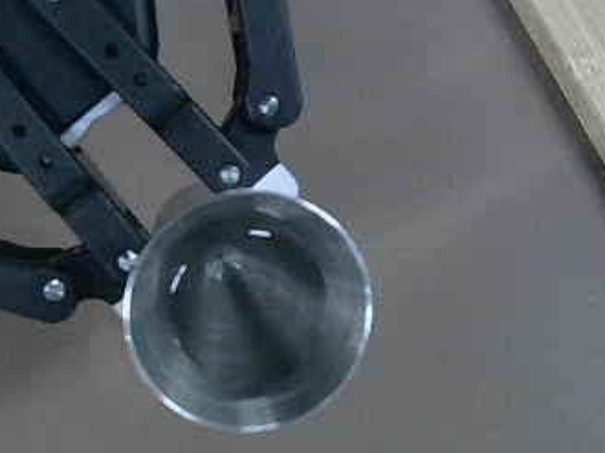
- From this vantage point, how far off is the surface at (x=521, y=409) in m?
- around 0.359 m
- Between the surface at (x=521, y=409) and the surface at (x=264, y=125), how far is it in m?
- around 0.216 m
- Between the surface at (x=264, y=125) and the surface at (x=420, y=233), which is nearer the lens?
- the surface at (x=264, y=125)
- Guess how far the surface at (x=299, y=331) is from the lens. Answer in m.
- around 0.172 m
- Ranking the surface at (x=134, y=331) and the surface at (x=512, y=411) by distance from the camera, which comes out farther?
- the surface at (x=512, y=411)
